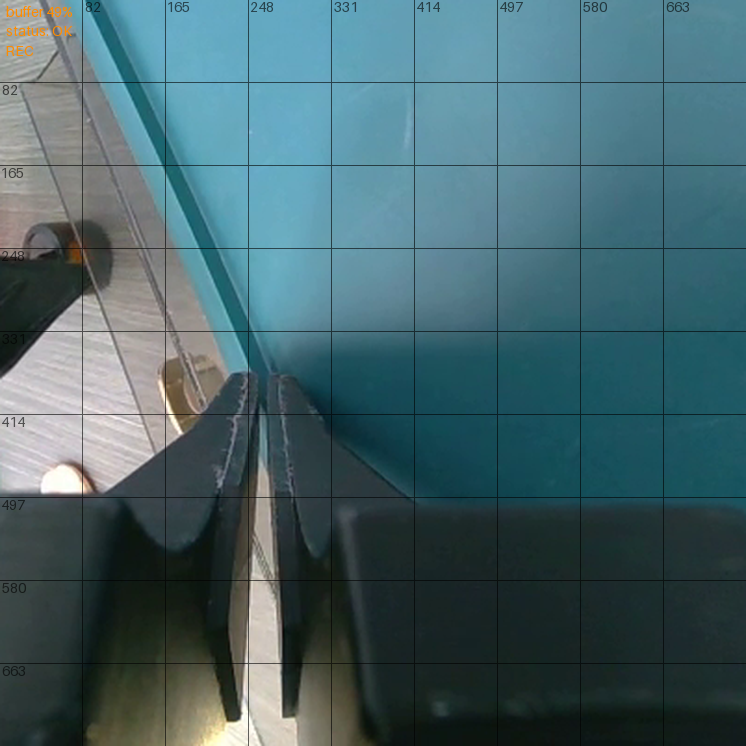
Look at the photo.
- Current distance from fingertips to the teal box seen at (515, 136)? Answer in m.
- ~0.07 metres
